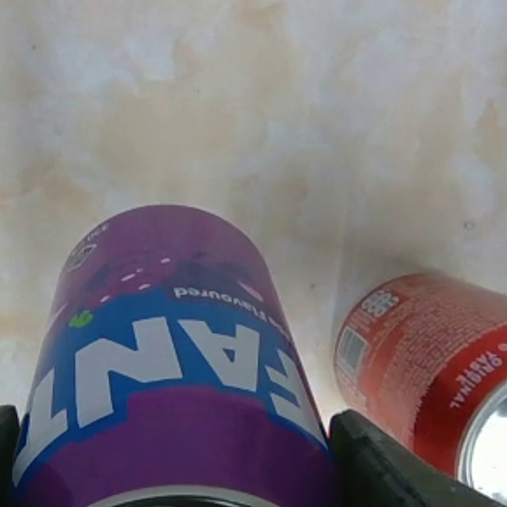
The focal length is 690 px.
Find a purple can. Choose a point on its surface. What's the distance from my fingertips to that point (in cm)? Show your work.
Where the fingertips would meet: at (180, 429), depth: about 14.9 cm
Purple can: at (176, 502), depth: about 10.6 cm
Forward = object depth - fingertip depth = 10.6 - 14.9 = -4.3 cm
Right of the fingertips: about -0.1 cm
Down from the fingertips: about 0.6 cm
Straight-line distance = sqrt(forward^2 + right^2 + down^2) = sqrt((-4.3)^2 + (-0.1)^2 + 0.6^2) = 4.3 cm
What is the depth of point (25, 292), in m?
0.267
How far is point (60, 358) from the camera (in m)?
0.136
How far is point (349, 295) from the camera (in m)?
0.268
